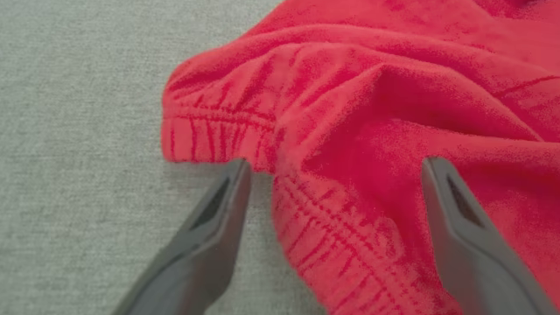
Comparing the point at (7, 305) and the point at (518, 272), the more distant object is the point at (7, 305).
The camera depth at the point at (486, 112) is 135 millimeters.
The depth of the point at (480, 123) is 136 millimeters.
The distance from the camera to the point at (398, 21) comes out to 185 millimeters.
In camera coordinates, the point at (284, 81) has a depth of 152 millimeters.
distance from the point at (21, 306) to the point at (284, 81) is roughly 108 millimeters
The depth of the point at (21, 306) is 134 millimeters.
